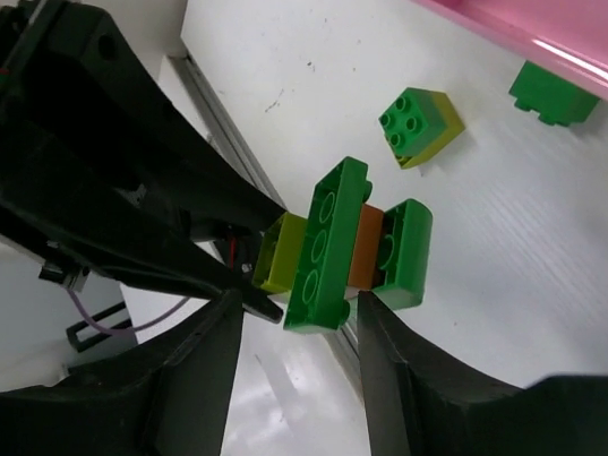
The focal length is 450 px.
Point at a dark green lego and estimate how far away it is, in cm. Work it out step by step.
Location: (561, 102)
Endpoints: (515, 80), (587, 118)
Span in pixels = sqrt((587 - 515)**2 + (118 - 80)**2) = 81 px
Real span ~ 4.2 cm
Distance = focal length * real span / span in pixels = 450 * 4.2 / 81 = 23.3 cm
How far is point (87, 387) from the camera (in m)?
0.07
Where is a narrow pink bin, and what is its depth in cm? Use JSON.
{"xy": [593, 28], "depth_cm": 22.5}
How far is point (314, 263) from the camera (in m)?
0.17
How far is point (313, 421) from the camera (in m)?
0.47
